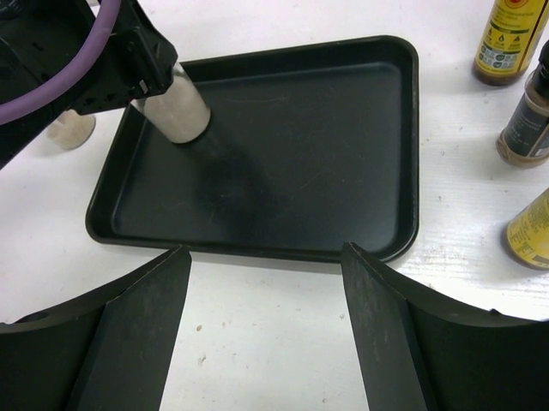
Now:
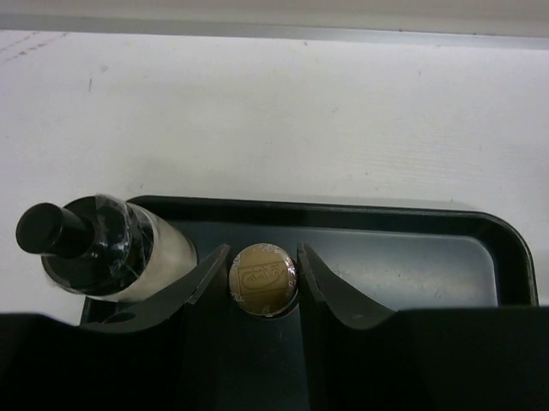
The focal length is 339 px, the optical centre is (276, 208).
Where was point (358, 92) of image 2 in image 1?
out of view
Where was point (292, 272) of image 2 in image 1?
moved
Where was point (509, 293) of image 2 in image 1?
[406, 90]
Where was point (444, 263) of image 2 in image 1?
[361, 82]
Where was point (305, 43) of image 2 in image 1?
out of view
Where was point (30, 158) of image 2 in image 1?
hidden
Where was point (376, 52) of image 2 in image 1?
out of view
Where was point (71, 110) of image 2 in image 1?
hidden
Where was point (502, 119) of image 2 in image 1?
out of view
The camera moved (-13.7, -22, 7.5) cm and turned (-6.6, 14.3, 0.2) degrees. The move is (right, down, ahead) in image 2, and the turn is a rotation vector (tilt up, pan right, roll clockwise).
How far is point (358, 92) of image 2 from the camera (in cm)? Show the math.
Match in image 1: out of view, so can't triangulate
Depth ≈ 32.6 cm
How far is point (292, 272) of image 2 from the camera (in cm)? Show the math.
Match in image 1: it moved, so can't triangulate
Depth ≈ 14.3 cm
